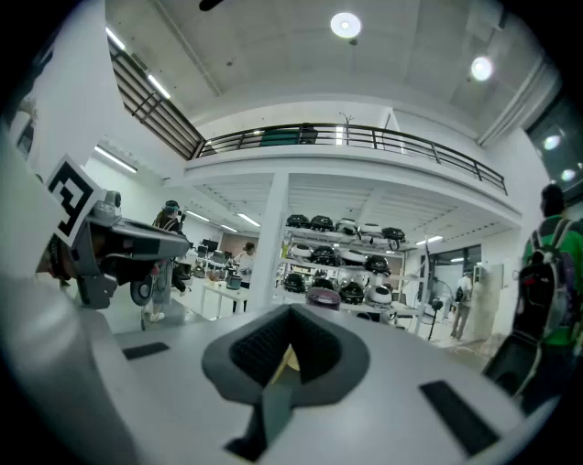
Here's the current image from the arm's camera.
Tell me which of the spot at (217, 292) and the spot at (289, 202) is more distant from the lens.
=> the spot at (289, 202)
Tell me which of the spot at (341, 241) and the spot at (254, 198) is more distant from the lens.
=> the spot at (254, 198)
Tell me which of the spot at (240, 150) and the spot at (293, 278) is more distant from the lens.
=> the spot at (240, 150)
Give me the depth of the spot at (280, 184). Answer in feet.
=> 6.1 feet
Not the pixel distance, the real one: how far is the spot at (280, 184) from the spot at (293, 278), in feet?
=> 4.3 feet
